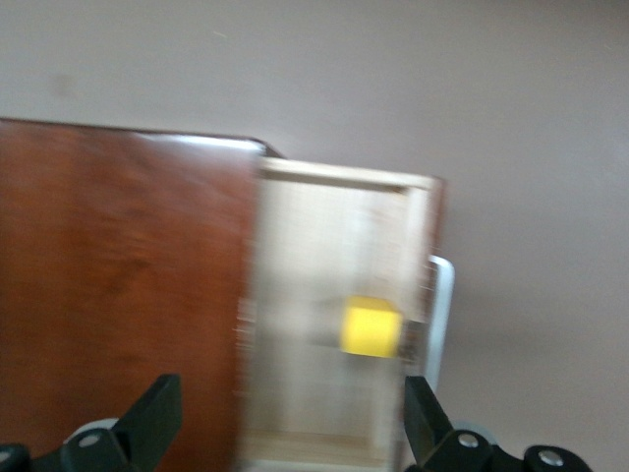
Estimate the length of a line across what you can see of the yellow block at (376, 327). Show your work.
Real size: about 5.7 cm
Opposite edges: (344, 322), (400, 332)
Size in the image = sqrt((400 - 344)^2 + (332 - 322)^2) = 57 px
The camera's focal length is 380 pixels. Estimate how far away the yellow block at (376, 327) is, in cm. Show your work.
Depth = focal length * real size / size in the image = 380 * 5.7 / 57 = 38.0 cm
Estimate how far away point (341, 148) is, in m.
0.52
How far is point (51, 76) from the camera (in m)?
0.52
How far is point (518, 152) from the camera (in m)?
0.52
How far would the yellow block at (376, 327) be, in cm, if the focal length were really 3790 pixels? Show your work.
Depth = focal length * real size / size in the image = 3790 * 5.7 / 57 = 379.0 cm
